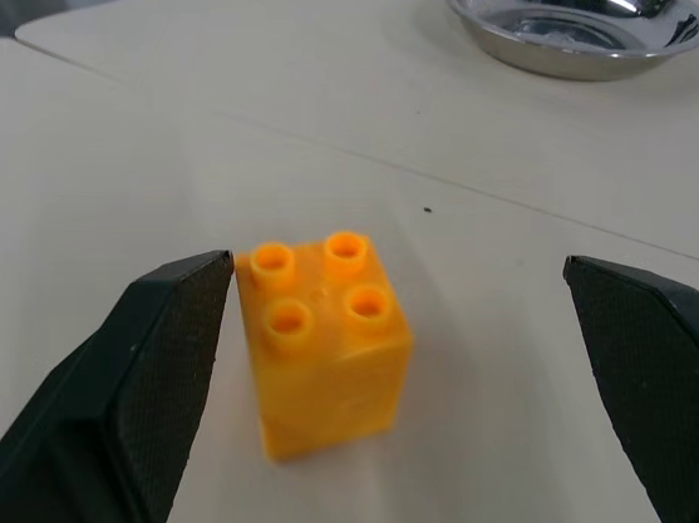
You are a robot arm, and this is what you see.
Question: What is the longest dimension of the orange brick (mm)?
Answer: 49 millimeters

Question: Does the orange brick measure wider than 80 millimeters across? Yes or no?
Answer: no

